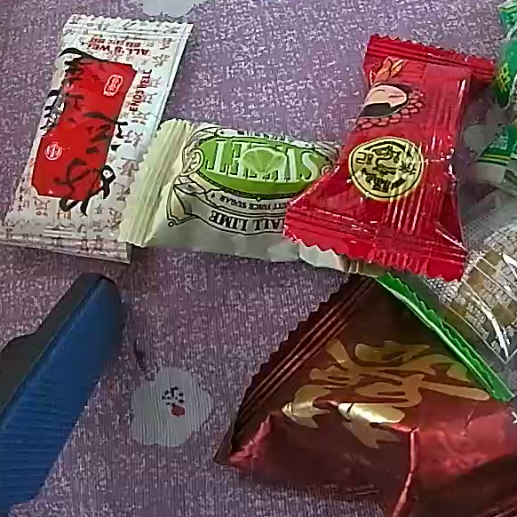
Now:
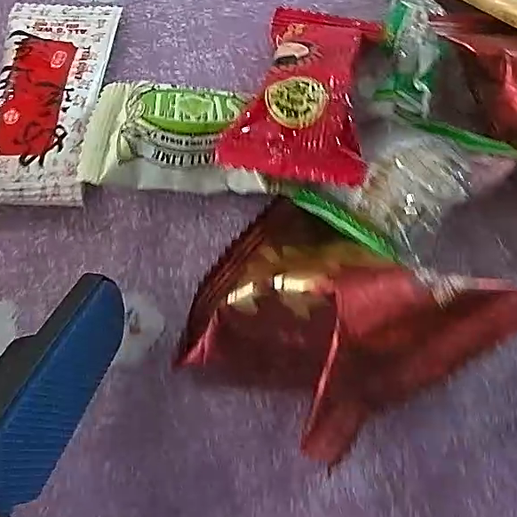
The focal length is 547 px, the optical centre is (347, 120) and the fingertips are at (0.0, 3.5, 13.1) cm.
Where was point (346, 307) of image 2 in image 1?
[422, 448]
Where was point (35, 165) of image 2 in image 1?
[76, 211]
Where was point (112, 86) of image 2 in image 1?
[171, 123]
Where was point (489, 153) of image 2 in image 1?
out of view
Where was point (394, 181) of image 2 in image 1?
[499, 278]
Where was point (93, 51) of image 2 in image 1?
[154, 77]
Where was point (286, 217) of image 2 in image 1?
[367, 299]
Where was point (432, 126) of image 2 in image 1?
out of view
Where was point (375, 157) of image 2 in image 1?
[478, 244]
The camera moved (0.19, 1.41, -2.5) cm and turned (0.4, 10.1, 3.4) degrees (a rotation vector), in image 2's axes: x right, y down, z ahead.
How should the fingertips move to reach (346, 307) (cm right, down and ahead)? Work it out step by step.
Match in image 1: (422, 448)
Lens distortion: too large to triangulate
Depth by eye ≈ 9.1 cm
Right of the camera = (x - centre x) · depth / focal length = (346 - 347) · 9.1 / 547 = 0.0 cm
Down from the camera = (y - centre y) · depth / focal length = (307 - 120) · 9.1 / 547 = 3.1 cm
From the fingertips = (right, down, depth) - fingertips = (0.0, 3.1, 9.1) - (0.0, 3.5, 13.1) = (0.0, -0.4, -4.0) cm
Is that point where the fingertips would close? maybe
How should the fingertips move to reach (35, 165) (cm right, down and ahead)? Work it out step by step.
Match in image 1: (76, 211)
Lens distortion: too large to triangulate
Depth by eye ≈ 12.6 cm
Right of the camera ≈ -8.2 cm
Down from the camera ≈ 1.2 cm
From the fingertips = (right, down, depth) - fingertips = (-8.2, 1.2, 12.6) - (0.0, 3.5, 13.1) = (-8.2, -2.3, -0.5) cm
Is that point where the fingertips would close? no
